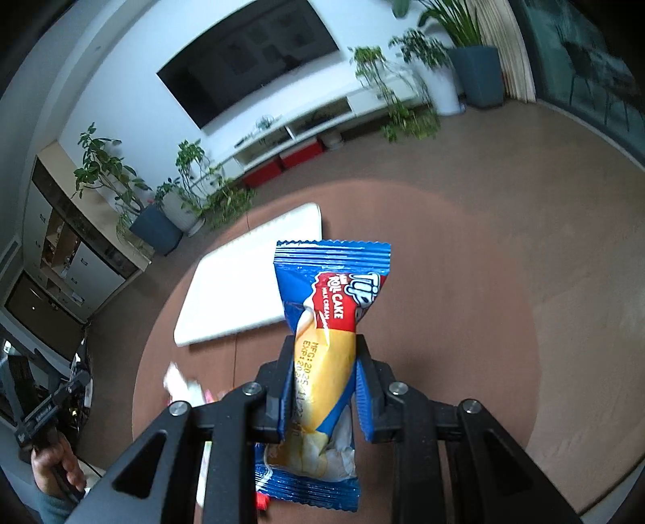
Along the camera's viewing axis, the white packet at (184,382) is 0.296 metres out.
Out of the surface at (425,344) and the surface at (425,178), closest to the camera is the surface at (425,344).
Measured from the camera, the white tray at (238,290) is 0.357 metres away.
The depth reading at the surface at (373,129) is 1.792 metres.
